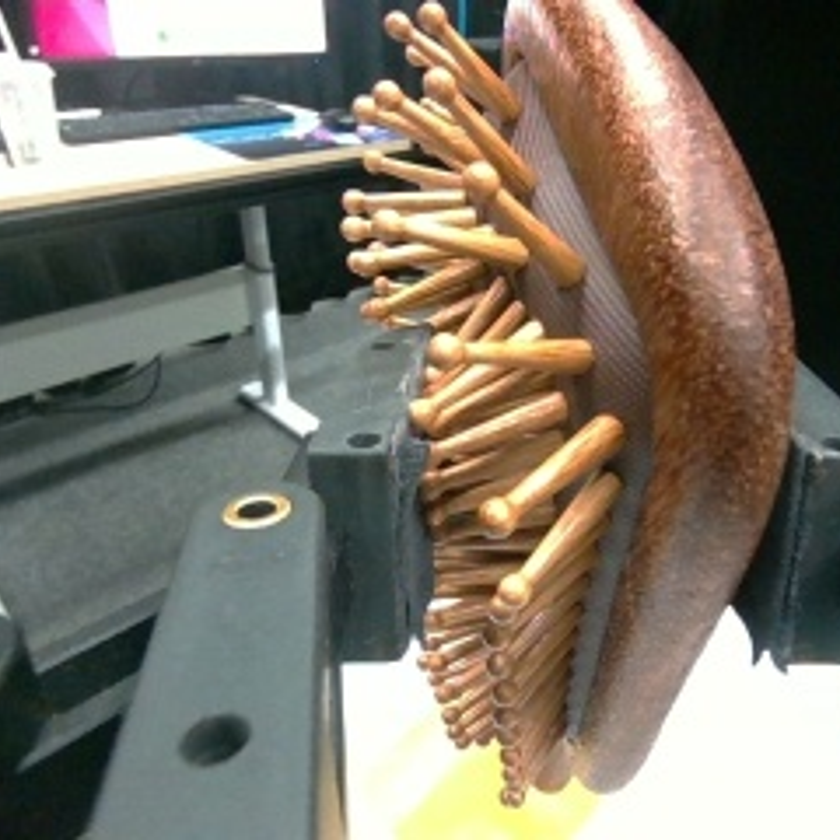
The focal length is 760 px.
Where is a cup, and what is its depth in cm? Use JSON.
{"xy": [15, 78], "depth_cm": 101.9}
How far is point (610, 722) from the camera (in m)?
0.098
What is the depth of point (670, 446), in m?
0.077
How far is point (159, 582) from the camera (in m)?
1.406
